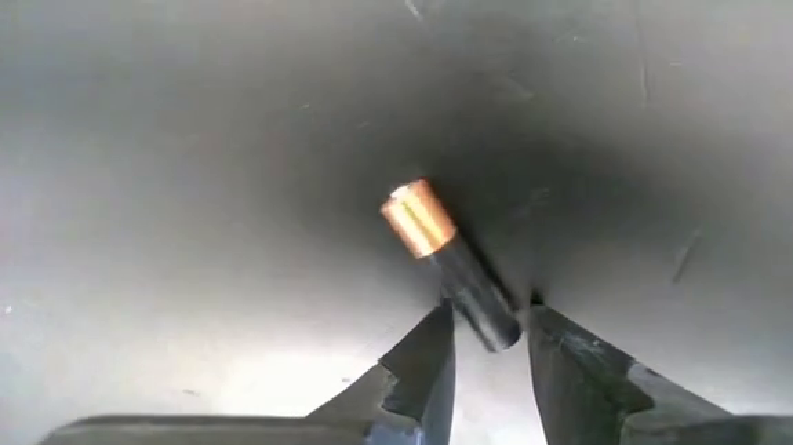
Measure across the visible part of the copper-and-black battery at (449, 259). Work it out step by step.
Physical size ~ 4.8 cm
Opposite edges: (397, 187), (511, 345)
Size in pixels = sqrt((511 - 397)**2 + (345 - 187)**2) = 195 px
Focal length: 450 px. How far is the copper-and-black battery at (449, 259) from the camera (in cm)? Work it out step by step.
Distance = focal length * physical size / size in pixels = 450 * 4.8 / 195 = 11.1 cm
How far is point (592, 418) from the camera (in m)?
0.07
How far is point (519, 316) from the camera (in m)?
0.11
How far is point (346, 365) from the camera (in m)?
0.12
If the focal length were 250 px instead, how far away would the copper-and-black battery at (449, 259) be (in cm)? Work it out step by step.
Distance = focal length * physical size / size in pixels = 250 * 4.8 / 195 = 6.2 cm
